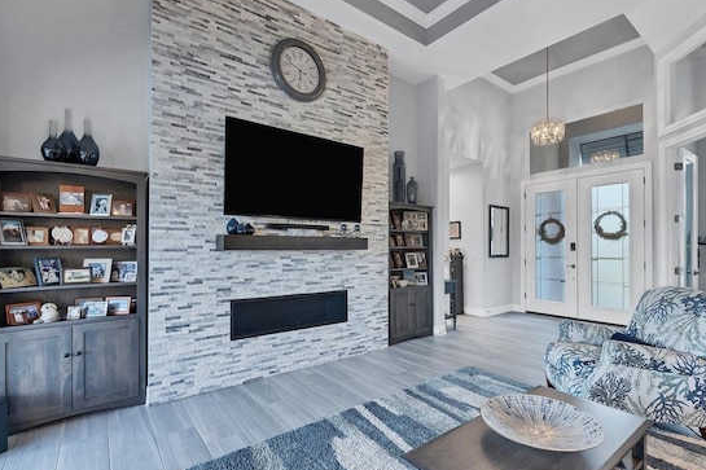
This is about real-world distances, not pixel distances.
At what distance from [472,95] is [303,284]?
450 centimetres

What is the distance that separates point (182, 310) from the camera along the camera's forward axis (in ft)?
10.2

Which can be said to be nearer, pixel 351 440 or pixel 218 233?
pixel 351 440

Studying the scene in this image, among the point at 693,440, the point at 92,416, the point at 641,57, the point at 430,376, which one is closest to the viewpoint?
the point at 693,440

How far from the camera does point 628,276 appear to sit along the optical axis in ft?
16.7

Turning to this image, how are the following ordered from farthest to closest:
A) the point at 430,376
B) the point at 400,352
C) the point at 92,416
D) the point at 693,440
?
the point at 400,352, the point at 430,376, the point at 92,416, the point at 693,440

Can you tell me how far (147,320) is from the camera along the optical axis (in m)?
2.95

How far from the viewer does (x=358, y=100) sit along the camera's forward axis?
4.37 meters

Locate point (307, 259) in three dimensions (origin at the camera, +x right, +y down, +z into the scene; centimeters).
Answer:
(-47, 27, 386)

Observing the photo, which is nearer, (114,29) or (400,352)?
(114,29)

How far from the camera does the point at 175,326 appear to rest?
306 cm

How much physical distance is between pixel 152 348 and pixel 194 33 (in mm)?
2718

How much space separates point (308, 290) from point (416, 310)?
1.71 meters

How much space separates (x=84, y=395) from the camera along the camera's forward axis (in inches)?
106

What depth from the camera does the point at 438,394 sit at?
9.46ft

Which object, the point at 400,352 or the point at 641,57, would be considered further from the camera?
the point at 641,57

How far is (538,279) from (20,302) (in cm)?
678

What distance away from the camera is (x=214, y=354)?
3.23 meters

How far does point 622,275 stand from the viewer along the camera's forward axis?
5.17 metres

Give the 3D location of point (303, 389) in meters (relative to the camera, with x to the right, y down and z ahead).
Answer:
(-0.43, 1.39, 3.18)

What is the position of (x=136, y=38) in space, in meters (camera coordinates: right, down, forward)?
(-1.84, -1.68, 3.25)

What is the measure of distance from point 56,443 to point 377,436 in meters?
2.06

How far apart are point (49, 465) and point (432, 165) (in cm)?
475
